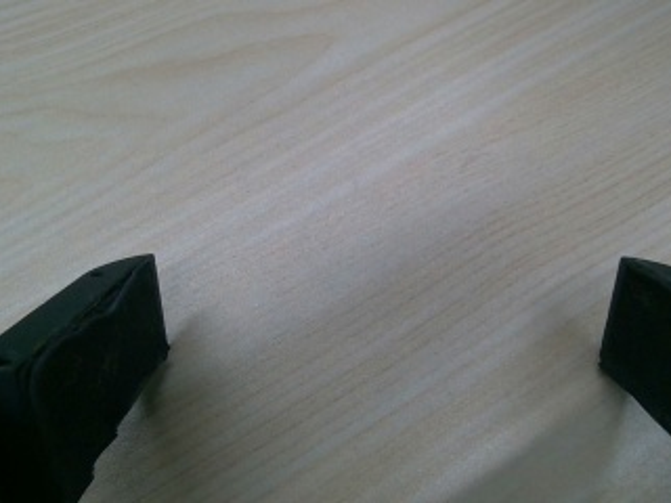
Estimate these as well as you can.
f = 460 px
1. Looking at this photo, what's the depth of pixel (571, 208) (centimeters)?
approximately 11.3 centimeters
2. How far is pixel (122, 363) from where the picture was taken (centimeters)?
approximately 7.3 centimeters
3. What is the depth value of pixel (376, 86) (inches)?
approximately 5.2 inches
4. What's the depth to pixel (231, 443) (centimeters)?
approximately 9.1 centimeters
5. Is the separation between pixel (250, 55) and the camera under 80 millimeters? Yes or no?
no
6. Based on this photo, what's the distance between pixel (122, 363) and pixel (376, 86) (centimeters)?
approximately 9.9 centimeters
